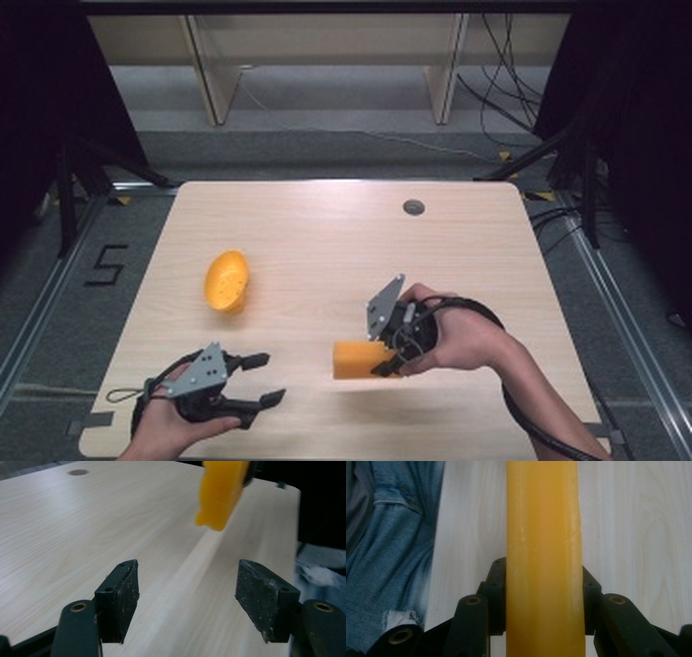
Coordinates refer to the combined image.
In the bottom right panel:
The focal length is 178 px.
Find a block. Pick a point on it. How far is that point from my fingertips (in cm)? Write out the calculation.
Where the fingertips would meet: at (532, 569), depth ≈ 11.2 cm
Block: at (543, 559), depth ≈ 7.3 cm
Forward = object depth − fingertip depth = 7.3 − 11.2 = -3.9 cm
Right of the fingertips ≈ 0.1 cm
Down from the fingertips ≈ -0.6 cm
Total distance = √(forward² + right² + down²) = √((-3.9)² + 0.1² + (-0.6)²) = 3.9 cm
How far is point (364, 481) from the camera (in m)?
0.24
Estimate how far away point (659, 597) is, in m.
0.19
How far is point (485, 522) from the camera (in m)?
0.20
